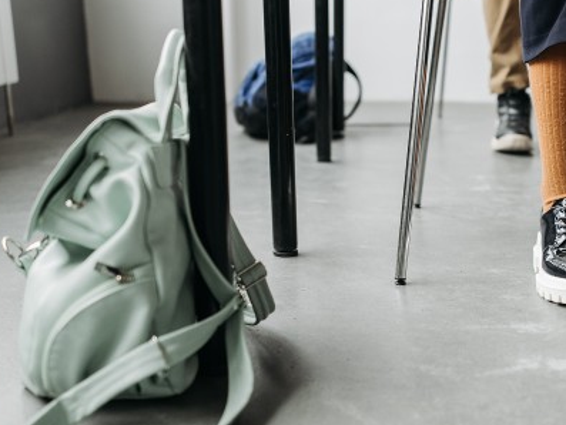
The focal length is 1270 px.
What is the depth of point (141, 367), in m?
1.304
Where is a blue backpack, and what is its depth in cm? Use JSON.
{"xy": [300, 93], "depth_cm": 288.8}
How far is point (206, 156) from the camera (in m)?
1.382
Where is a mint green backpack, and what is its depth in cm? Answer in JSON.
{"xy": [123, 297], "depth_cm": 131.6}
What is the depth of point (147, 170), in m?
1.319
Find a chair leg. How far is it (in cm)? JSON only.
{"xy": [417, 129], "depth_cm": 172.3}
